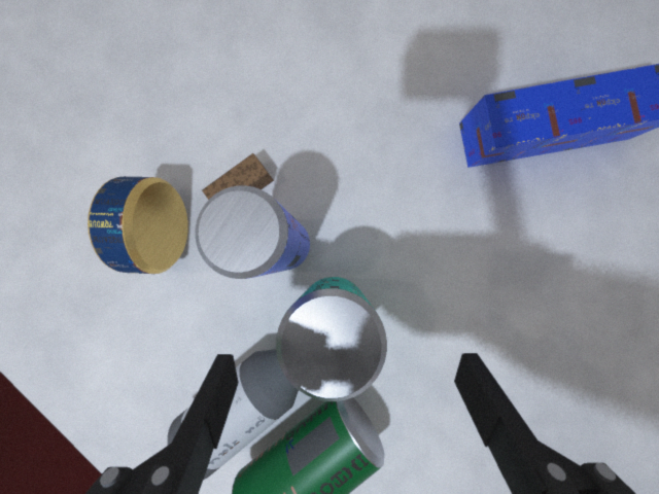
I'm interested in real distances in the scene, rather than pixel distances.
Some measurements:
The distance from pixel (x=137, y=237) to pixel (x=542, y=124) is 34 centimeters.
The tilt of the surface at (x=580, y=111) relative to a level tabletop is 0°.
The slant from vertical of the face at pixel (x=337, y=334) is 90°.
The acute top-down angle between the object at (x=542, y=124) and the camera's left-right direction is 10°.
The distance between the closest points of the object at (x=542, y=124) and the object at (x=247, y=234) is 18 centimeters.
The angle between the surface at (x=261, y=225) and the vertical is 90°.
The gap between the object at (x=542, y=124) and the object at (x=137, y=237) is 29 centimeters.
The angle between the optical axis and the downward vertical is 3°.
